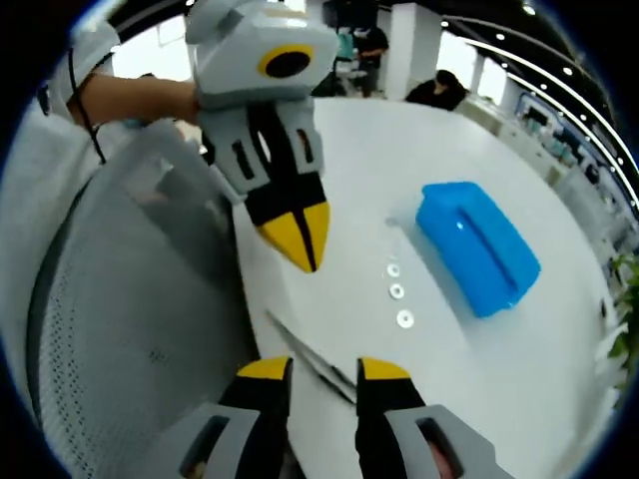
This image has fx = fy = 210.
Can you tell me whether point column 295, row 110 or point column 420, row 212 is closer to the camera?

point column 295, row 110

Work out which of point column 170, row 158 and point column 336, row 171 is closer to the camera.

point column 170, row 158

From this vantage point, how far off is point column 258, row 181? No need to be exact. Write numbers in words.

twelve centimetres

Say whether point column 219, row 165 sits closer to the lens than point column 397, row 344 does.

yep

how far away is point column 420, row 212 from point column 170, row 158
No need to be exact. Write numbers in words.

thirty-three centimetres

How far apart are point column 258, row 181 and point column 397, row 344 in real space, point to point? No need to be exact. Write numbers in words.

eighteen centimetres

